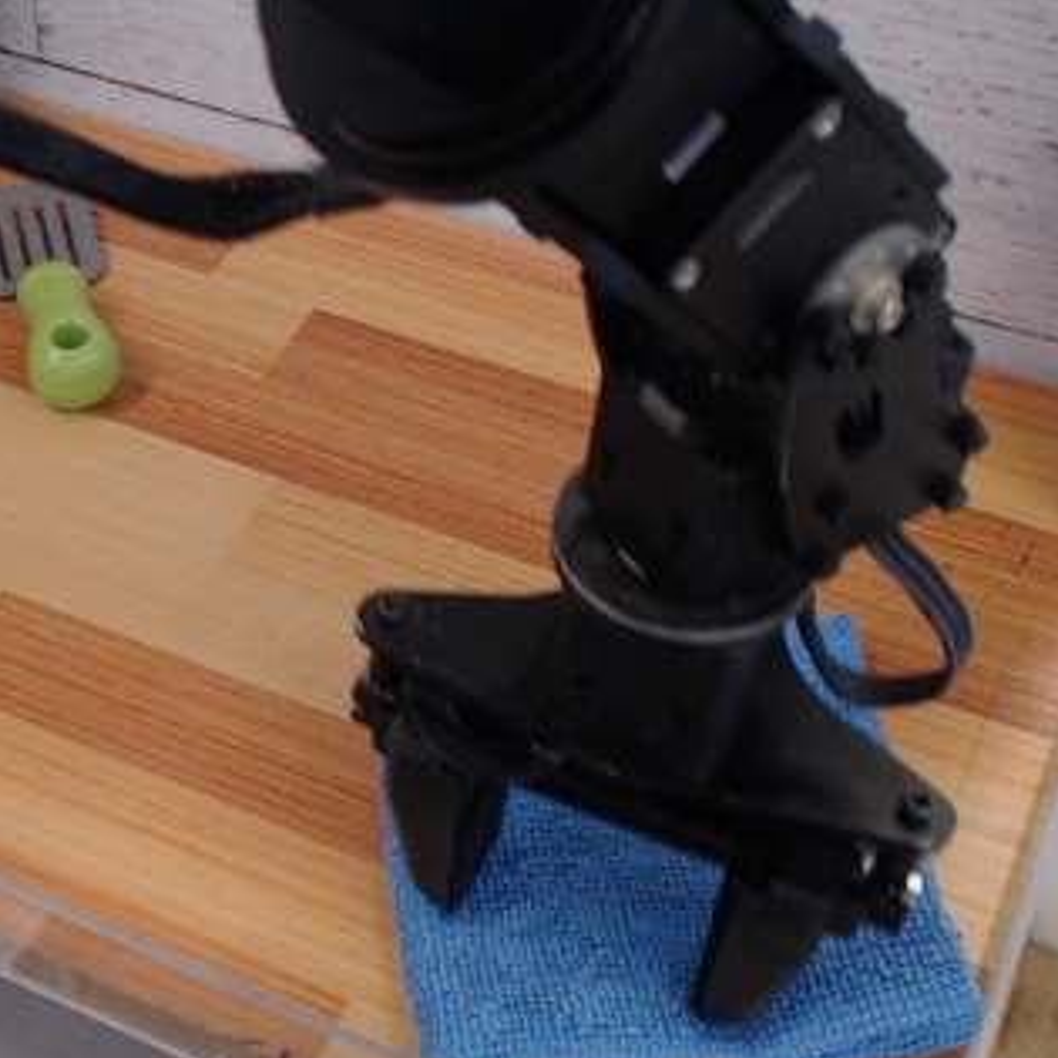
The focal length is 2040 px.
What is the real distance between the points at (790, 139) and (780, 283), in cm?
2.2
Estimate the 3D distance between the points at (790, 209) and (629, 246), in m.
0.019
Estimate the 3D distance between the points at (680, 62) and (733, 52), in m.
0.008
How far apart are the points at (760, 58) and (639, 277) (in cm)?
2.7
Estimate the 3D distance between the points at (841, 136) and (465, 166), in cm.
5.9
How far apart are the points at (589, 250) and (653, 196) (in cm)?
1.3
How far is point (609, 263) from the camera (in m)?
0.227
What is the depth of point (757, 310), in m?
0.244
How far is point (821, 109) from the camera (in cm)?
22.6
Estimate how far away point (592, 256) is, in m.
0.227
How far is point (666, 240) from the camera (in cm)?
23.0
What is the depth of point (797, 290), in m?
0.246
